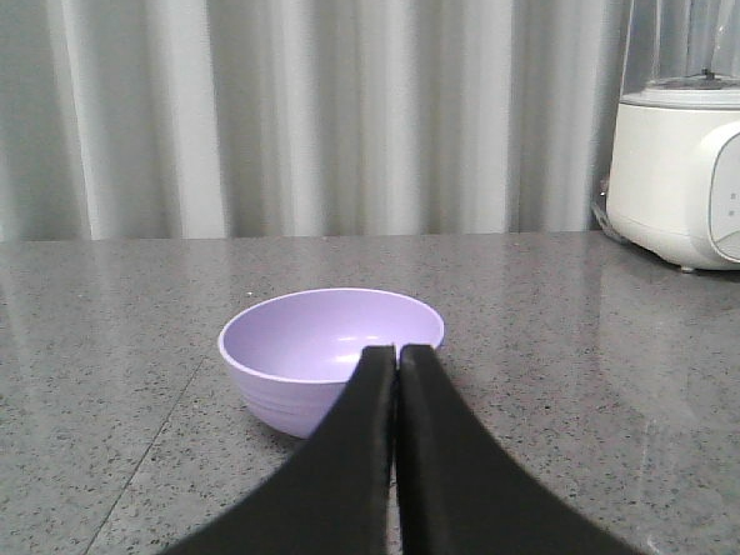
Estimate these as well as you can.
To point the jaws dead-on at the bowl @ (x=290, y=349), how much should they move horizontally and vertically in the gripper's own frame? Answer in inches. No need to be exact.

Left: 3 inches, down: 6 inches

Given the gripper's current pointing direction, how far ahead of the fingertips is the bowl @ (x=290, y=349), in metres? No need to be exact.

About 0.26 metres

